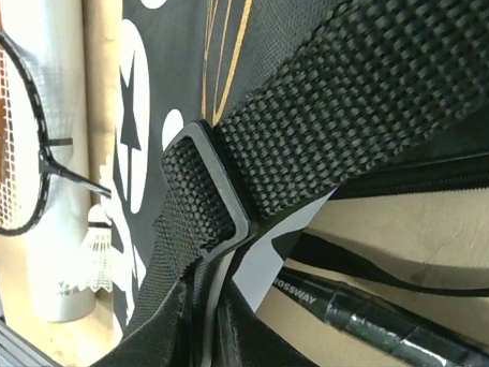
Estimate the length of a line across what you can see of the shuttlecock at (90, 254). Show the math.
Real size ≈ 7.4 cm
Opposite edges: (90, 208), (90, 289)
Size in the image = 289 − 208 = 81 px
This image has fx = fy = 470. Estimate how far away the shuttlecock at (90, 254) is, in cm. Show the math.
Depth = focal length × real size ÷ size in the image = 470 × 7.4 ÷ 81 = 42.9 cm
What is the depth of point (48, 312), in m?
0.467
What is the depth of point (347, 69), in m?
0.093
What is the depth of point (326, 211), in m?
0.275
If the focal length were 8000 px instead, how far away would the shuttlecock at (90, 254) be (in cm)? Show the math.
Depth = focal length × real size ÷ size in the image = 8000 × 7.4 ÷ 81 = 730.9 cm
